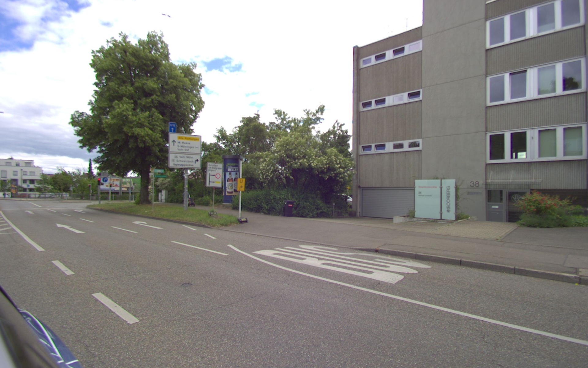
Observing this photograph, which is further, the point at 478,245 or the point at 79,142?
the point at 79,142

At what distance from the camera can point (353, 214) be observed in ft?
74.1

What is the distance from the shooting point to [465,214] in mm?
15180

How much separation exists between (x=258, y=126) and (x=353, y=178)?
8.12 metres

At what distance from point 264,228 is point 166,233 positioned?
13.4 ft

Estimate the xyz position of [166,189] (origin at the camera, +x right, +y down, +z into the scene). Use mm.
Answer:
(-14981, 714, 37232)

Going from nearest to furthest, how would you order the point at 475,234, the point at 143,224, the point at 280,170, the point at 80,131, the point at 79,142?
the point at 475,234 → the point at 143,224 → the point at 280,170 → the point at 80,131 → the point at 79,142

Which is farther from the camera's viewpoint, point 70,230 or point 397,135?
point 397,135

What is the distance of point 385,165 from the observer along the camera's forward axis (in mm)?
21865

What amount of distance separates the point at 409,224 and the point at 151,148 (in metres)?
19.4

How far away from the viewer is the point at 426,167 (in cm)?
1972

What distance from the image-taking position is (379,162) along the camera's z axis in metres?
22.2

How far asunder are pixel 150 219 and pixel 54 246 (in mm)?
10689

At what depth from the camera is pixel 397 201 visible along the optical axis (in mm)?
21361

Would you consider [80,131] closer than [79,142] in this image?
Yes

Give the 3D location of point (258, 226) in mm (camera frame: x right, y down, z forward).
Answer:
(-1441, 1948, 14130)

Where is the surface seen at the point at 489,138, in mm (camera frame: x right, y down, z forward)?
(11519, -2484, 17594)

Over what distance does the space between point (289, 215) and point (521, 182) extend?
1265cm

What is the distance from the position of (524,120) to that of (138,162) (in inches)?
1013

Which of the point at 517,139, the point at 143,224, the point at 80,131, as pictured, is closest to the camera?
the point at 143,224

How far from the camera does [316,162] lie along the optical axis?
18293 millimetres

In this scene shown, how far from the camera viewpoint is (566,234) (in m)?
9.62

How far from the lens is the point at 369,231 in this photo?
11.1m
